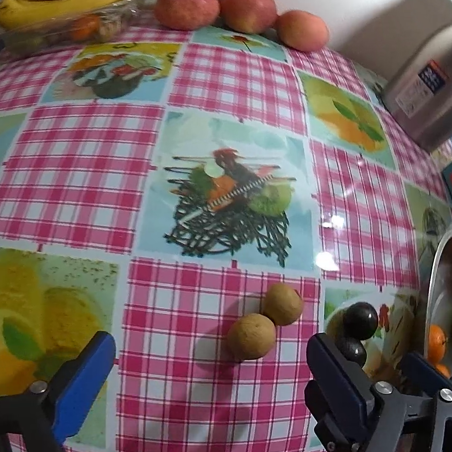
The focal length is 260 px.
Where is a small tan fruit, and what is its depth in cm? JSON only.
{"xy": [252, 335], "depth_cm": 12.2}
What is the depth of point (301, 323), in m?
0.152
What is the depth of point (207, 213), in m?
0.158
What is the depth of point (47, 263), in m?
0.133
